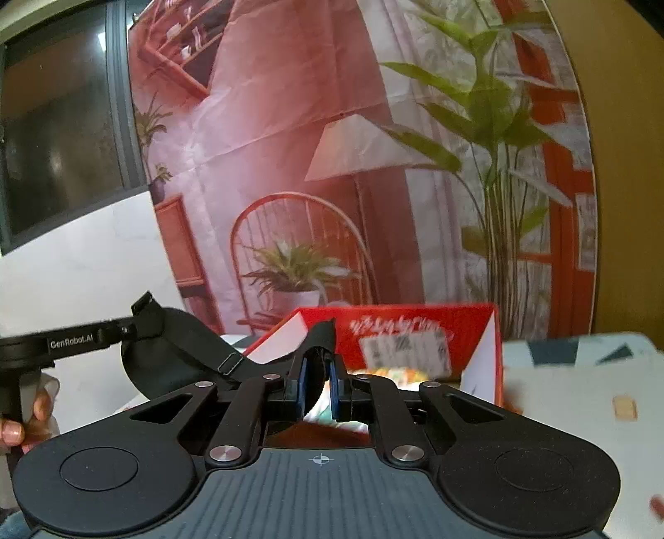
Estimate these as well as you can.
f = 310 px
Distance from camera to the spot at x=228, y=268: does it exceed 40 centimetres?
yes
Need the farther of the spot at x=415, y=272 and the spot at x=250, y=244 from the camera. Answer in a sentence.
The spot at x=250, y=244 is more distant.
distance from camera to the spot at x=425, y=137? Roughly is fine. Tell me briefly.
Looks like 51 centimetres.
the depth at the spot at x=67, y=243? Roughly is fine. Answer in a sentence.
I'd estimate 96 centimetres.
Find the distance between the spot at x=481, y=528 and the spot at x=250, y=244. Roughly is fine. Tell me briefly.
Just about 83 centimetres.
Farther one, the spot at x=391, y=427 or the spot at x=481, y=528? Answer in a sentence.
That would be the spot at x=391, y=427.
